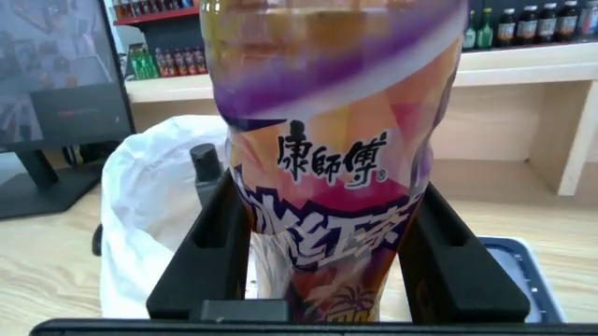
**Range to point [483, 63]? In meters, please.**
around 0.402 meters

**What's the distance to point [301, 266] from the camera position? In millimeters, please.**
around 87 millimeters

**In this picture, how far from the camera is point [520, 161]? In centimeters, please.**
around 50.1 centimeters

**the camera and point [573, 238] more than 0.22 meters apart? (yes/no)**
yes

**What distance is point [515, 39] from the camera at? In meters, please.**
around 1.455 meters

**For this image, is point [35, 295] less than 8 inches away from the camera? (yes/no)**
no

